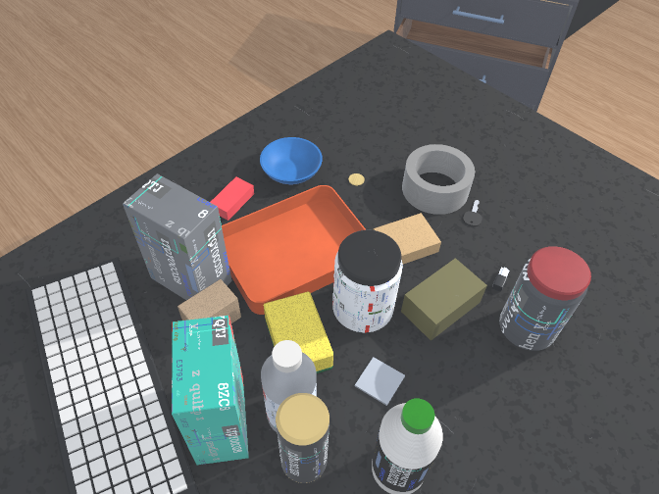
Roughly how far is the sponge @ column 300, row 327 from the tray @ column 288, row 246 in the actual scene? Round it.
~6in.

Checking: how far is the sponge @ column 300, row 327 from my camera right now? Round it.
~29in.

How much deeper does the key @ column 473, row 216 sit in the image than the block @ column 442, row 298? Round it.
~5in.

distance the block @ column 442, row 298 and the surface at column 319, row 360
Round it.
~7in.

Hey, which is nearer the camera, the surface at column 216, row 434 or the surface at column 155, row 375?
The surface at column 216, row 434.

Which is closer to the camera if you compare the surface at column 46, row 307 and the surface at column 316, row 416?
The surface at column 316, row 416.

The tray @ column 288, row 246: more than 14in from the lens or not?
Yes.

